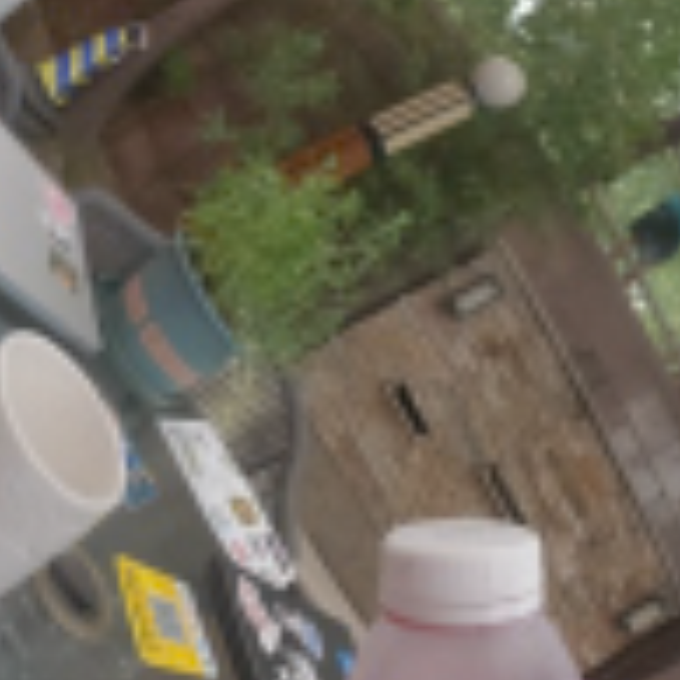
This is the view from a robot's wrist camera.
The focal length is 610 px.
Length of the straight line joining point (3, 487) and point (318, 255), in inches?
Estimated: 16.7 in.
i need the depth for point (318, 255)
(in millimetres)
Approximately 598 mm.
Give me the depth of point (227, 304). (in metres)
Close to 0.577 m.
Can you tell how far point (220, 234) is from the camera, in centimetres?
Approximately 57.7 cm.
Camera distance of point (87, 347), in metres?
It's 0.497 m away.
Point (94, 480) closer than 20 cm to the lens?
No
